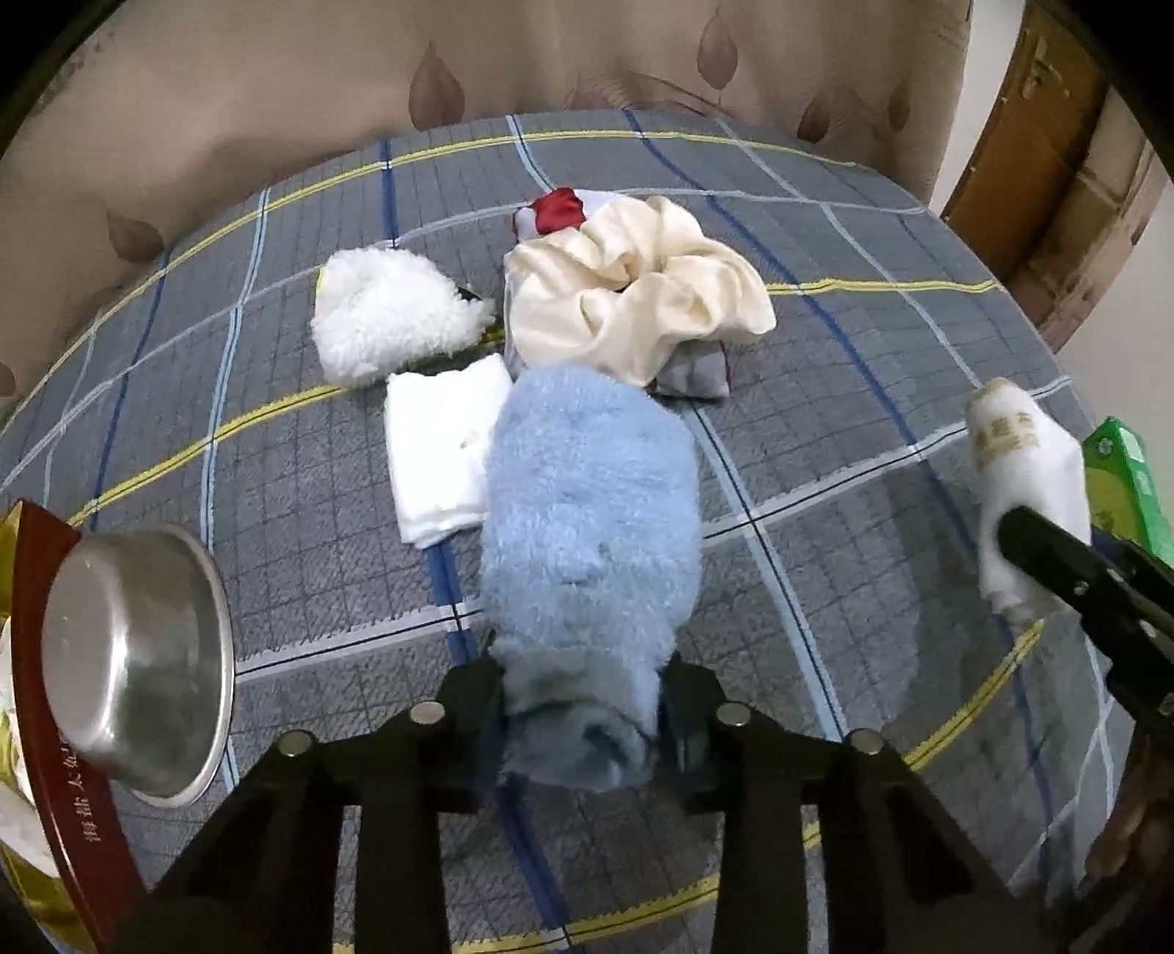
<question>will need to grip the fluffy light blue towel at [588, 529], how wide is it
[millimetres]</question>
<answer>About 56 millimetres, judging by the image.</answer>
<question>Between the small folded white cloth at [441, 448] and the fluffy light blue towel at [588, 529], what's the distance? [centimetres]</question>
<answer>Just about 6.2 centimetres.</answer>
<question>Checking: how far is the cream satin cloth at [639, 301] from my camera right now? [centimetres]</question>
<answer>That's 12.6 centimetres.</answer>
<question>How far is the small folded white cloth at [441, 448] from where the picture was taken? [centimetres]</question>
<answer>Maybe 14.0 centimetres.</answer>
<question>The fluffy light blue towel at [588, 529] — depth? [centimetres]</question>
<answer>10.6 centimetres from the camera.</answer>
